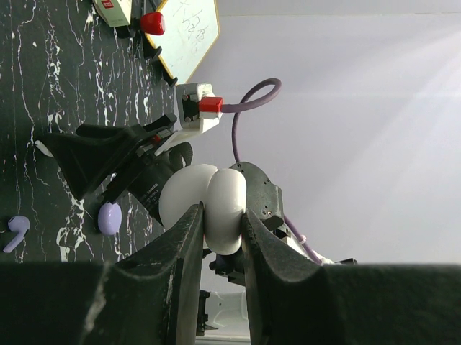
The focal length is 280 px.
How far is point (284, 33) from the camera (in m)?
0.843
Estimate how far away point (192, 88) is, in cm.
24.8
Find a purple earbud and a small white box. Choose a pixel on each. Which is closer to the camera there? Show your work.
Purple earbud: pixel (18, 224), depth ≈ 25.3 cm
Small white box: pixel (114, 11), depth ≈ 40.0 cm
Depths: 25.3 < 40.0
Answer: purple earbud
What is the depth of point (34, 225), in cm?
28.3
